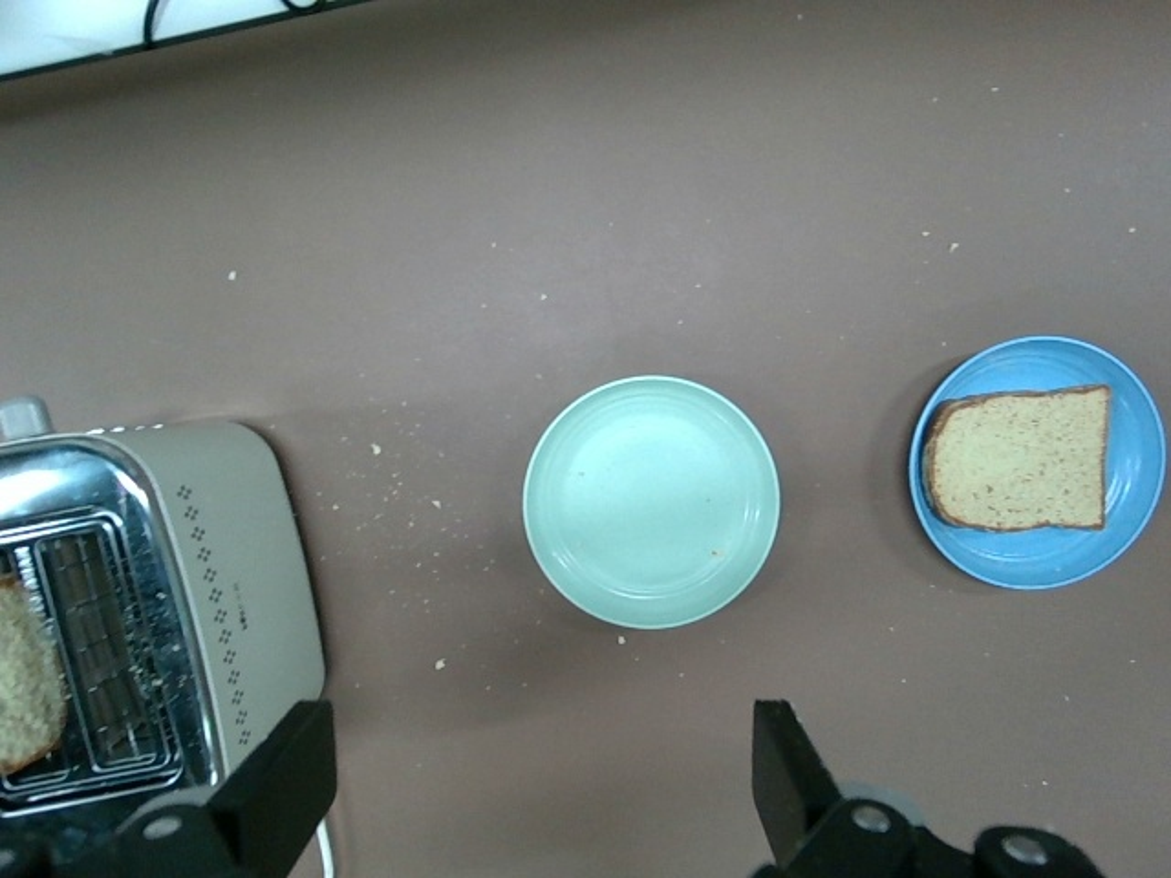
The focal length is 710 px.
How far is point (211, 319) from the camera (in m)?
0.567
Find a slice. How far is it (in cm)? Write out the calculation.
Position in the image: (1014, 461)
Edge pixels: (924, 460), (1103, 457)
Size in the image = sqrt((1103 - 924)^2 + (460 - 457)^2) = 179 px
Real size ≈ 13.8 cm
Depth = focal length * real size / size in the image = 710 * 13.8 / 179 = 54.7 cm
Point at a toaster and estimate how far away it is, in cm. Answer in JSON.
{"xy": [152, 547], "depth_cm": 39.7}
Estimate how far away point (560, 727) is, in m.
0.592
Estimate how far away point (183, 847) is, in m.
0.098
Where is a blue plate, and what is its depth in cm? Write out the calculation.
Position in the image: (1047, 556)
Edge pixels: (1037, 337), (1037, 588)
Size in the image = 588 - 337 = 251 px
Real size ≈ 19.9 cm
Depth = focal length * real size / size in the image = 710 * 19.9 / 251 = 56.3 cm
